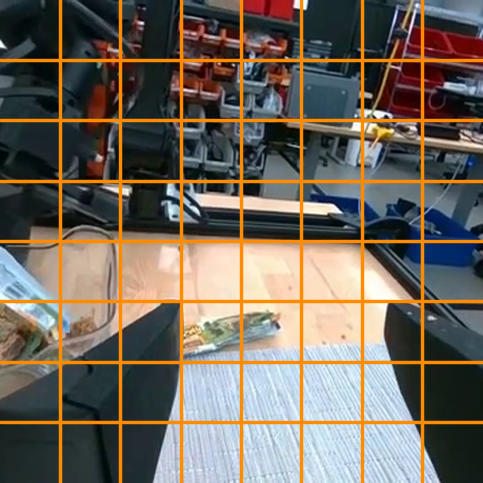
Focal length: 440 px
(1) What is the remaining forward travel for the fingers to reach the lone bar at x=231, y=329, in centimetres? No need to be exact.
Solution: roughly 29 cm
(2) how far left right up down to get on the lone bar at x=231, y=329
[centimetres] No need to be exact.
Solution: left: 2 cm, down: 18 cm
